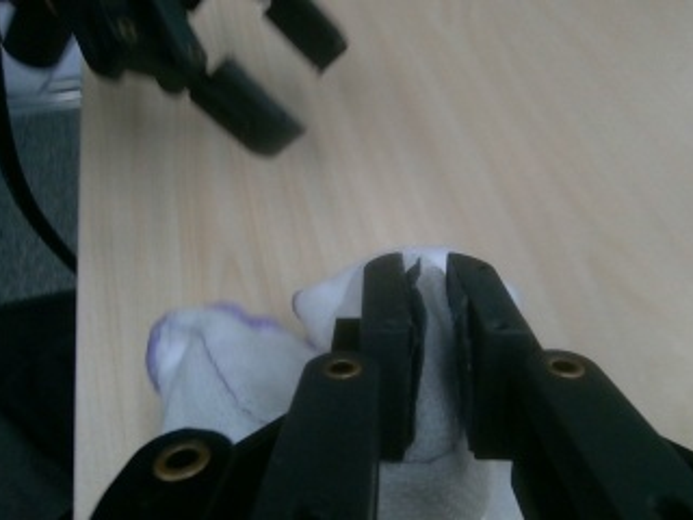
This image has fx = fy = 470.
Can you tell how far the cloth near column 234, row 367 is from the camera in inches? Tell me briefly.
6.3 inches.
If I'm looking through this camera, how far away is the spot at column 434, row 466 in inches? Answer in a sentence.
The camera is 3.5 inches from the spot at column 434, row 466.
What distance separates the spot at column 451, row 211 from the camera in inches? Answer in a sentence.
Its depth is about 9.7 inches.
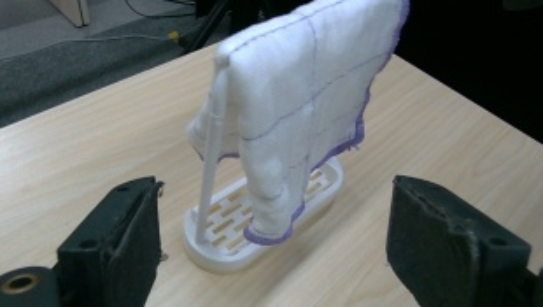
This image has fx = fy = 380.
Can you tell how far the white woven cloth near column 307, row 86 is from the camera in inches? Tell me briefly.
8.0 inches.
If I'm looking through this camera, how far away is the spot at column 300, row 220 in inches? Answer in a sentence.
The camera is 13.2 inches from the spot at column 300, row 220.
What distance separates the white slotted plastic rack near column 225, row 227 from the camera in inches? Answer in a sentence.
Its depth is about 12.6 inches.
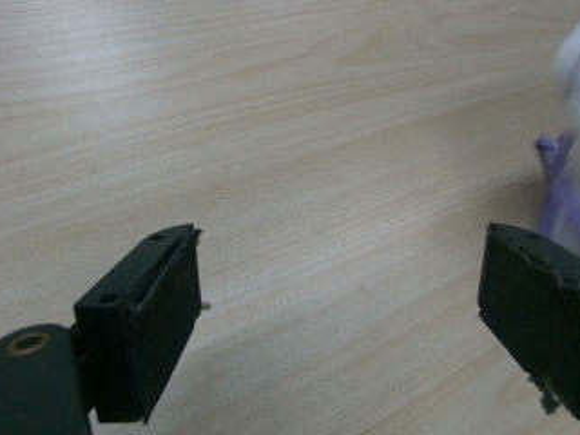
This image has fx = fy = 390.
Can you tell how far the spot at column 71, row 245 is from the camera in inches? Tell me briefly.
5.5 inches.
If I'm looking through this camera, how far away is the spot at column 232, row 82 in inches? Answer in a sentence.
The camera is 7.9 inches from the spot at column 232, row 82.
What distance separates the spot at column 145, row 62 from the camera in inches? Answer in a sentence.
Its depth is about 7.8 inches.
